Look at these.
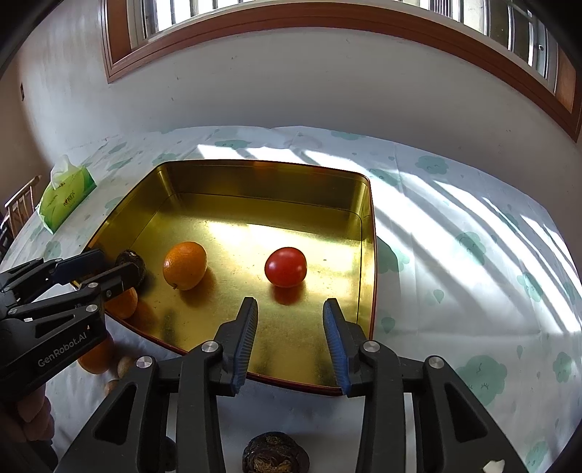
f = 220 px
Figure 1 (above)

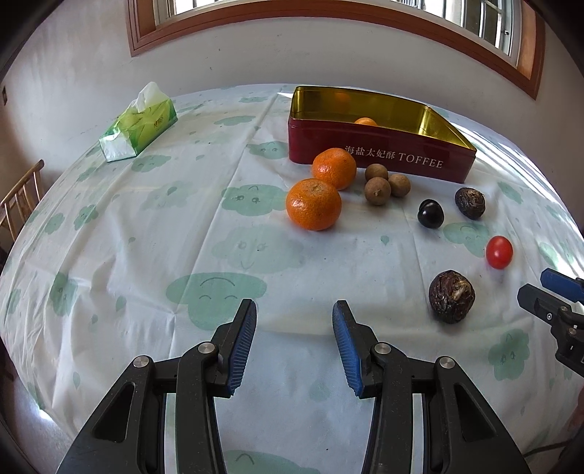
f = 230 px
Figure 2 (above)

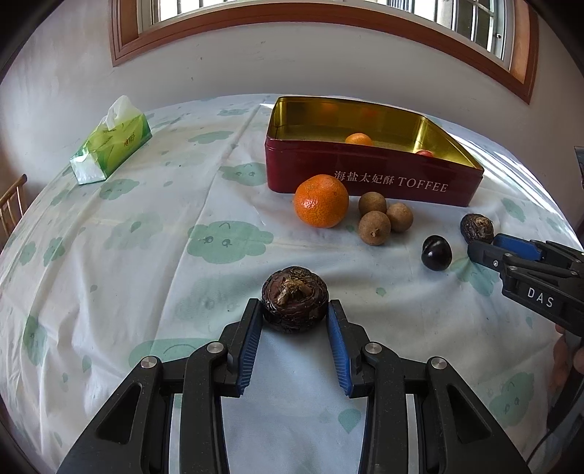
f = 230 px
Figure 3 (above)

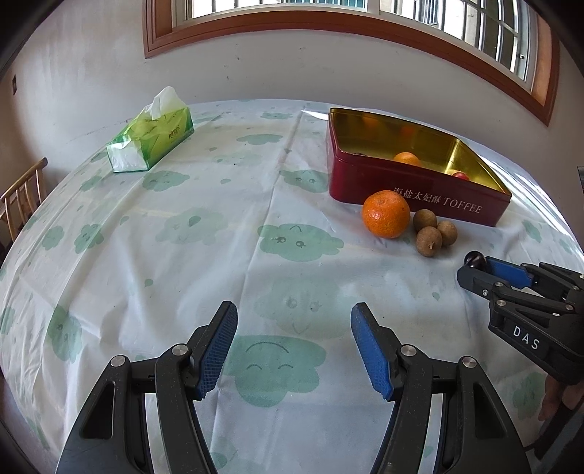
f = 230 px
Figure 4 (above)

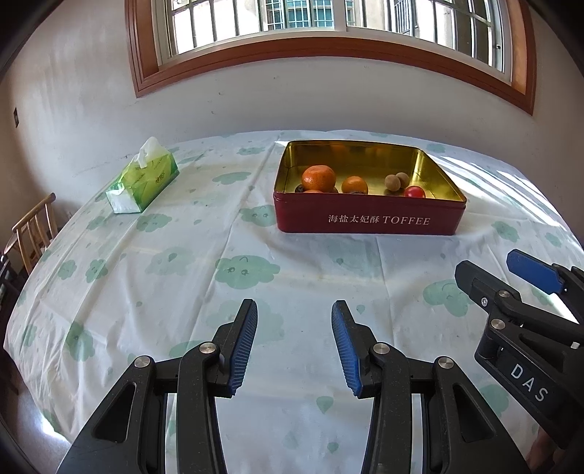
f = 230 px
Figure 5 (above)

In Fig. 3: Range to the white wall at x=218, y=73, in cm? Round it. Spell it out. fifty centimetres
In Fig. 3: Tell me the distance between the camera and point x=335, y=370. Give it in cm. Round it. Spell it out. eleven centimetres
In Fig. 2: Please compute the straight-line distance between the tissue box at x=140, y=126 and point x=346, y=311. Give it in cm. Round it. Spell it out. thirty-eight centimetres
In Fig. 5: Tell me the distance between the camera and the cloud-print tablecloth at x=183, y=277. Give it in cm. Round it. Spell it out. twenty-two centimetres
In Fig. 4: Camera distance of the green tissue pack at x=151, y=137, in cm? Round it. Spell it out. twenty-four centimetres
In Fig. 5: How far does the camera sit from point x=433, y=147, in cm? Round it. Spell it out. forty-six centimetres
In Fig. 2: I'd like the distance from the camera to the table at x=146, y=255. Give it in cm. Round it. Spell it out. sixteen centimetres
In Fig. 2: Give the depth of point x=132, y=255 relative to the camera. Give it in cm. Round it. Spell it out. sixteen centimetres
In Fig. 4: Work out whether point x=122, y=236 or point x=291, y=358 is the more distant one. point x=122, y=236
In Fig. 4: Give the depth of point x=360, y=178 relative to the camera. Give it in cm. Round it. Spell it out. nineteen centimetres
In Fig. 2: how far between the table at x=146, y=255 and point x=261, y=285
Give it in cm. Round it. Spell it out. ten centimetres
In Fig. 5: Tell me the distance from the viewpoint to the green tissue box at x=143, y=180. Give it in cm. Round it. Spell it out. thirty-two centimetres
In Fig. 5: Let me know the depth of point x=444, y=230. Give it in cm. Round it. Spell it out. twenty-three centimetres
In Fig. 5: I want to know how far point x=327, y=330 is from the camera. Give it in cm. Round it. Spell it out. seventeen centimetres
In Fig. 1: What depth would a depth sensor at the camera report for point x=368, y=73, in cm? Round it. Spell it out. thirty-five centimetres
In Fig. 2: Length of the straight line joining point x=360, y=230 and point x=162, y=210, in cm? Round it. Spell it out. eighteen centimetres
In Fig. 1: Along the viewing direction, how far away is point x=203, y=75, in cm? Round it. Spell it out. forty-three centimetres
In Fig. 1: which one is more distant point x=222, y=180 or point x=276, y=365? point x=222, y=180
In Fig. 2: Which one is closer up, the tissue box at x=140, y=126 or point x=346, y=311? point x=346, y=311
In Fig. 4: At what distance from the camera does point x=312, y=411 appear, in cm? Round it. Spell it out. ten centimetres
